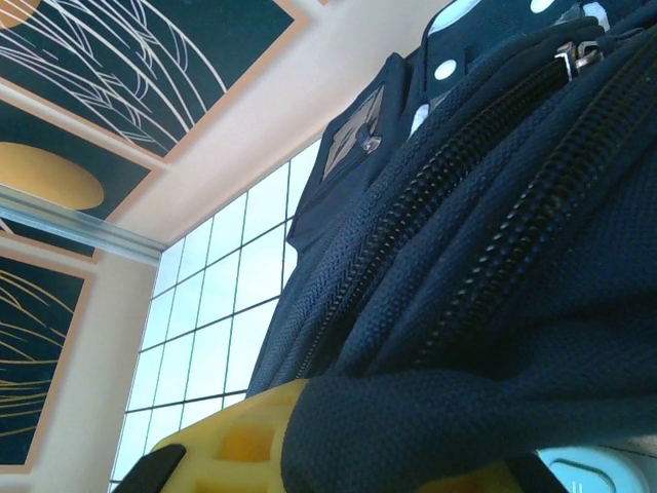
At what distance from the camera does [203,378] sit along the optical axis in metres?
0.530

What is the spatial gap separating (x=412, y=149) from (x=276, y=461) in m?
0.064

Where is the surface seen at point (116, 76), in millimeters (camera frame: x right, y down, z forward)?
(-255, -210, 483)

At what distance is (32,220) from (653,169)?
0.851m

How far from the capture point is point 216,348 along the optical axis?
0.531 meters

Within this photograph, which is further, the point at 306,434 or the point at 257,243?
the point at 257,243

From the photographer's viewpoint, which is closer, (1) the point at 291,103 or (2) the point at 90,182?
(1) the point at 291,103

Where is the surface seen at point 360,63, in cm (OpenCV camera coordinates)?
(3.7, -21.5, 46.2)

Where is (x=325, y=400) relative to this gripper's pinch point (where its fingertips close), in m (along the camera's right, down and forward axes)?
(-0.002, -0.011, -0.030)

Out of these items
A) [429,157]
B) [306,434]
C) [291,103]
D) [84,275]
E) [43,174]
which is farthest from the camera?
[84,275]

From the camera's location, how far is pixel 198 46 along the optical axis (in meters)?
0.448

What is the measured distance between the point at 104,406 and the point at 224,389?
34.2 centimetres

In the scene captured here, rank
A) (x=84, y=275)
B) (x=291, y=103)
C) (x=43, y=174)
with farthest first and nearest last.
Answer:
(x=84, y=275)
(x=43, y=174)
(x=291, y=103)

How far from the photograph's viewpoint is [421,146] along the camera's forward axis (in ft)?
0.279

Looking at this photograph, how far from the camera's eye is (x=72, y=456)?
63.4cm

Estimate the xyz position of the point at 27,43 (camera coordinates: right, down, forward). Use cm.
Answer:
(-33.5, -23.0, 44.7)

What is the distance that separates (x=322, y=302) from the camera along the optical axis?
3.32 inches

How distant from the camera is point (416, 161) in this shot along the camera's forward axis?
0.083 m

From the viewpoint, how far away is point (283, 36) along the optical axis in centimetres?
43.7

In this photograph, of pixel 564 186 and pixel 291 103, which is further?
pixel 291 103

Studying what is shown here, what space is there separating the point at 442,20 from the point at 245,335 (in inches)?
15.06

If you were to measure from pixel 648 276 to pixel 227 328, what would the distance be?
508 mm

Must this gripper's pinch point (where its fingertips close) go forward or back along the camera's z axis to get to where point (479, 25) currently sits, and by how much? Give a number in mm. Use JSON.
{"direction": "forward", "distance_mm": 178}

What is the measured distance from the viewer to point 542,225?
0.069 meters

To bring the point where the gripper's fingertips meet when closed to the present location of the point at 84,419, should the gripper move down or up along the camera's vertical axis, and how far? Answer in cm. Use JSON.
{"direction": "down", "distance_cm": 24.4}

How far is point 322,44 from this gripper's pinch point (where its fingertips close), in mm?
437
